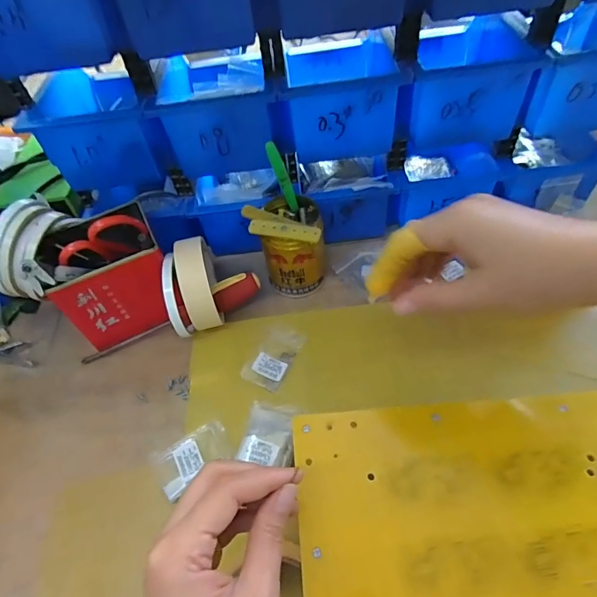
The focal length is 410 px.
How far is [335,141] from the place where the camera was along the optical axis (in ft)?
1.28

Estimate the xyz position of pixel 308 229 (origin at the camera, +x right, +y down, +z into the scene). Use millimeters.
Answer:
(9, -62, 372)

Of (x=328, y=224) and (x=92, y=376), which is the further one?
(x=328, y=224)

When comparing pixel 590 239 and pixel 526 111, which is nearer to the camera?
pixel 590 239

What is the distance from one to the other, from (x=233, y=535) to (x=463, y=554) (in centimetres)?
13.7

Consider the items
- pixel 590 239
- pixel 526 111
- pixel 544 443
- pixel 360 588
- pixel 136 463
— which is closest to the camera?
pixel 590 239

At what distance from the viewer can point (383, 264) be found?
0.27 meters

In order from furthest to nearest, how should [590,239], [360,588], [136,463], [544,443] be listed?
[136,463], [544,443], [360,588], [590,239]

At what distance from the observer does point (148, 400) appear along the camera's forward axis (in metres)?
0.39

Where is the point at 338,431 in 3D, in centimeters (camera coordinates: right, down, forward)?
(2.9, 9.6, 29.8)

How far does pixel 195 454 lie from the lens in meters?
0.35

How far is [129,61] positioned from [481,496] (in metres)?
0.42

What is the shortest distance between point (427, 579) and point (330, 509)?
6.6 centimetres

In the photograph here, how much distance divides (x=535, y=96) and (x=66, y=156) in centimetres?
43.7

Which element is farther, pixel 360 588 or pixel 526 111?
pixel 526 111

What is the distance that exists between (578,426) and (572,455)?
2.3 cm

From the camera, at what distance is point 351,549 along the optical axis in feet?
0.82

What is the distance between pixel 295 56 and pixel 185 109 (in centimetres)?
18.5

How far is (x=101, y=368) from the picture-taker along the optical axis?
415mm

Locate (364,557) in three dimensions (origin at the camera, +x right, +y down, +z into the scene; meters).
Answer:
(0.039, 0.153, 0.245)

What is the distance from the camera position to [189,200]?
440mm

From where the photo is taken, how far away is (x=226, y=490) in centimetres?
21.4

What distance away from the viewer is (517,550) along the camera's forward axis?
245 mm
